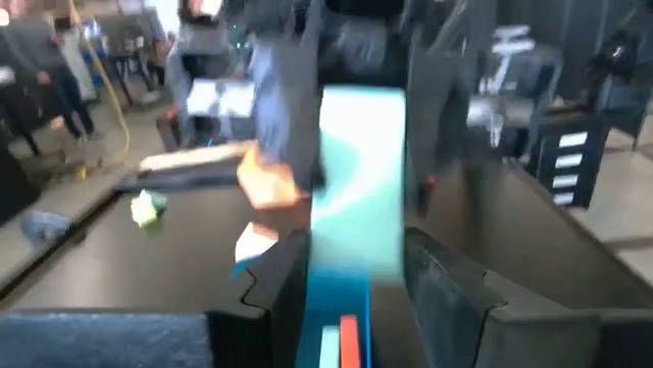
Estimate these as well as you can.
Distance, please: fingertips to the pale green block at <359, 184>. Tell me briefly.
From the end effector fingertips to the pale green block at <359, 184> it is 20 mm.
